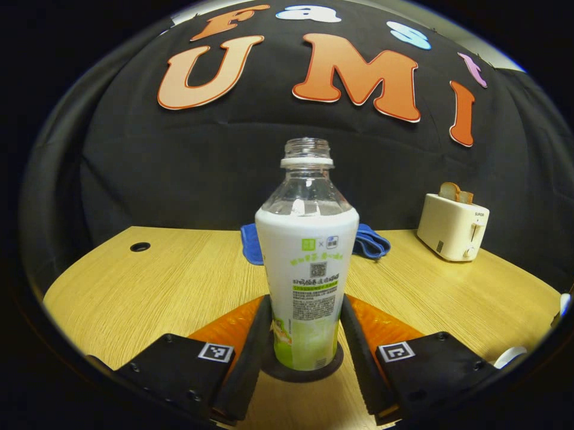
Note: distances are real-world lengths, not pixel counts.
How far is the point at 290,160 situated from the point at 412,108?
503 millimetres

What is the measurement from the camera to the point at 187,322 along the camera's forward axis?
165 mm

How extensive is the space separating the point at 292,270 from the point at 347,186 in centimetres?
39.6

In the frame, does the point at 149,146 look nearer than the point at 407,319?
No

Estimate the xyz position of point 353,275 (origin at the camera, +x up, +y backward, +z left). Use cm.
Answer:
(-11.3, -28.4, -10.7)

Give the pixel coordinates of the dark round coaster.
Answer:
[334,365]

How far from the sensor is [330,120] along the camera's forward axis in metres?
0.370

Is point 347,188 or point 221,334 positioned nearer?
point 221,334

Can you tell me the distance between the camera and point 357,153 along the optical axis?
405 mm

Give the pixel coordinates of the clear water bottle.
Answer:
[308, 257]

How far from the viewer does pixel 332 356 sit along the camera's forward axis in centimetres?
12.0

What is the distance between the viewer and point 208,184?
0.421 m

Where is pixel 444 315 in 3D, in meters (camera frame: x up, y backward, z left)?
(-0.157, -0.156, -0.210)

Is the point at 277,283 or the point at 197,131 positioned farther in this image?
the point at 197,131

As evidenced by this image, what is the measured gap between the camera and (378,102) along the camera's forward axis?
34.5 cm

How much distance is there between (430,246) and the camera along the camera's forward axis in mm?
397

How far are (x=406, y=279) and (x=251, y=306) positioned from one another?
0.890ft

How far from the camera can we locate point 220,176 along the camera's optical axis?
41.6 cm

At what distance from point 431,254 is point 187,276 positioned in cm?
52.2
